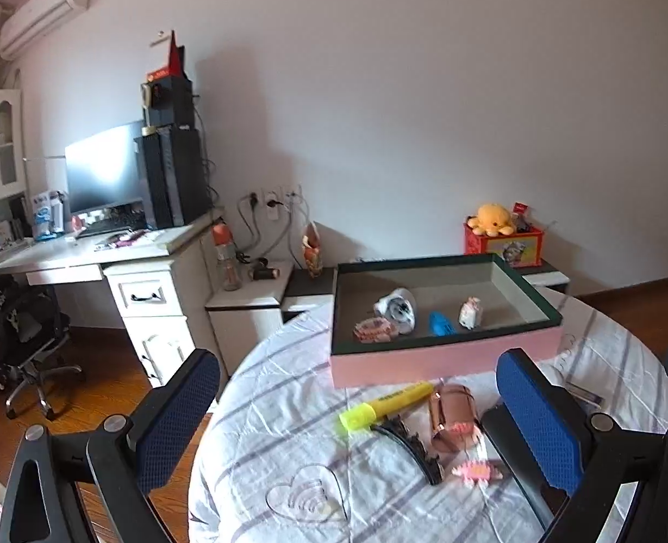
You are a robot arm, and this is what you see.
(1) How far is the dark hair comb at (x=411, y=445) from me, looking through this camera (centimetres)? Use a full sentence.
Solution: In this image, the depth of the dark hair comb at (x=411, y=445) is roughly 26.6 centimetres.
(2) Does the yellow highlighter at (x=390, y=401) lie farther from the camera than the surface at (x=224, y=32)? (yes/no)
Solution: No.
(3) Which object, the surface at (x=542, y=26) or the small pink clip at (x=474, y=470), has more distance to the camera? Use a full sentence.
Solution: Comparing the surface at (x=542, y=26) with the small pink clip at (x=474, y=470), the object at greater depth is the surface at (x=542, y=26).
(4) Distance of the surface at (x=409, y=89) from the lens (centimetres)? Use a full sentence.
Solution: The range from the camera to the surface at (x=409, y=89) is 126.5 centimetres.
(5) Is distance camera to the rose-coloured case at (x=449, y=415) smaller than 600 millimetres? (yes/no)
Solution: Yes.
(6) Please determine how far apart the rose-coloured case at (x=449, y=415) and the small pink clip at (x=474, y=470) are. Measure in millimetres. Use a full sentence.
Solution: The small pink clip at (x=474, y=470) lies at a distance from the rose-coloured case at (x=449, y=415) of about 57 millimetres.
